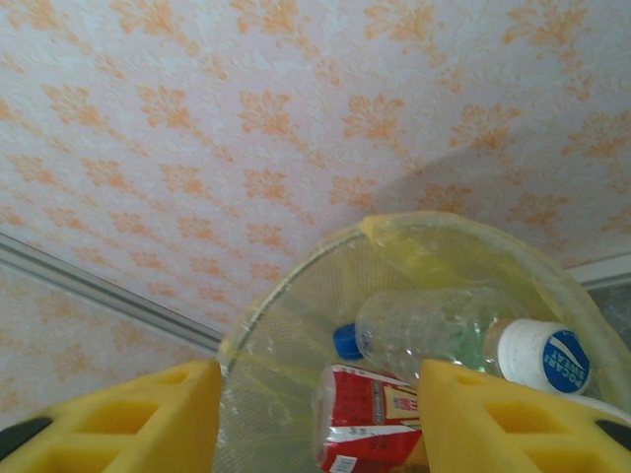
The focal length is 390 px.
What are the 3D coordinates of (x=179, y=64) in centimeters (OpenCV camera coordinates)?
(-11.5, -13.9, 31.4)

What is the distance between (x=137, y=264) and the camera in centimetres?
60.7

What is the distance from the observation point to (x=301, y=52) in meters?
0.293

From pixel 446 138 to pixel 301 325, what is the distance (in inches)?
8.02

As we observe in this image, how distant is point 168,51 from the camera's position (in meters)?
0.306

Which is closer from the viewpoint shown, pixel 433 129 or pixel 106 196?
pixel 433 129

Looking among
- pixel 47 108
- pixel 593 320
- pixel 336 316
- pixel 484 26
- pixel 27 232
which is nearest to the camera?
pixel 593 320

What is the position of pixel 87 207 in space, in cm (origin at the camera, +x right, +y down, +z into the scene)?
(-30.2, -3.4, 49.8)

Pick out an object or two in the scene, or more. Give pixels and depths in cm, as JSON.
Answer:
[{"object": "red-labelled bottle", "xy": [370, 414], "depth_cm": 22.8}, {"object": "blue cap", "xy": [347, 342], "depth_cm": 30.8}]

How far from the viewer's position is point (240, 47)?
296mm

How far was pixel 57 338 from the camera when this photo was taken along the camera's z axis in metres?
0.609

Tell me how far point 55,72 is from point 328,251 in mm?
290

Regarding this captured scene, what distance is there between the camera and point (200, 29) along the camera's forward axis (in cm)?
28.8

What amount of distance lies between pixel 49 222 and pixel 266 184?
34.7 centimetres

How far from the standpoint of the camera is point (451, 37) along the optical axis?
0.880ft

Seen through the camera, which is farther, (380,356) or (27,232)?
(27,232)

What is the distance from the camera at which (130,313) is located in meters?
0.690

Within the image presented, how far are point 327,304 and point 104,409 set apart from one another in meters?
0.244
